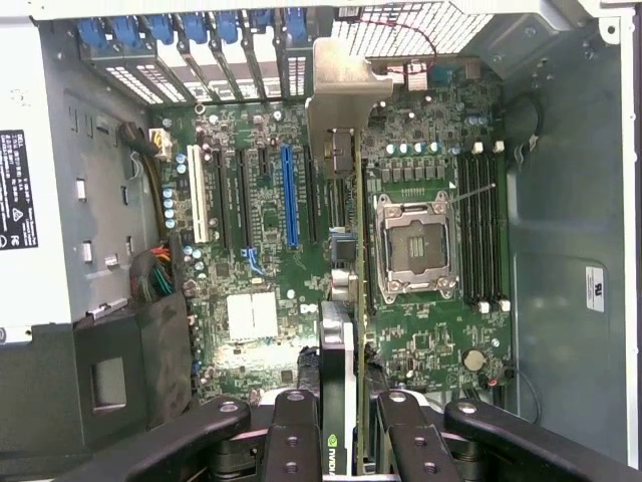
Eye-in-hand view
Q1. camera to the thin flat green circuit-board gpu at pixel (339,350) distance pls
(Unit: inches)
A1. The camera is 5.3 in from the thin flat green circuit-board gpu at pixel (339,350).

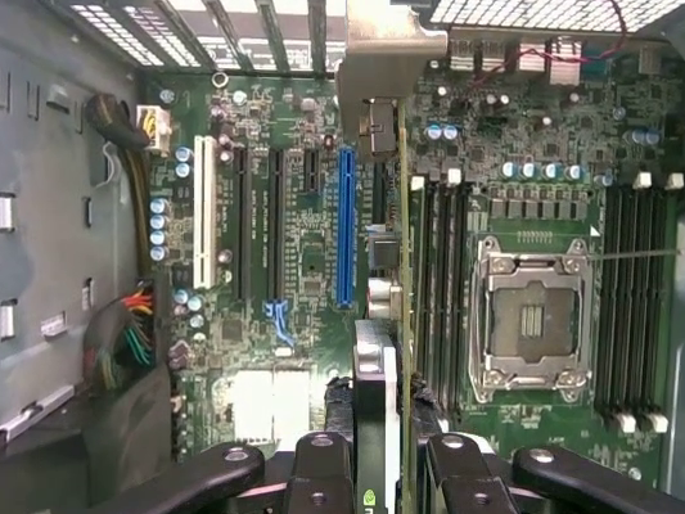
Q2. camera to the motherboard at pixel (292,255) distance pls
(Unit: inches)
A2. The camera is 11.9 in from the motherboard at pixel (292,255).

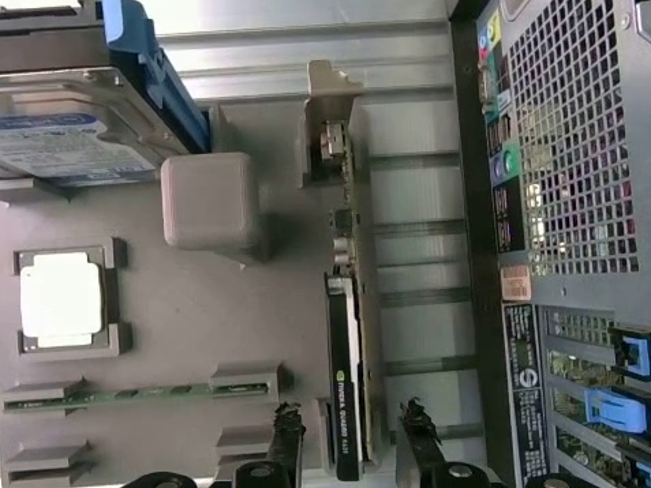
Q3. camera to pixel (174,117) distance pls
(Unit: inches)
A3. The camera is 8.5 in from pixel (174,117).

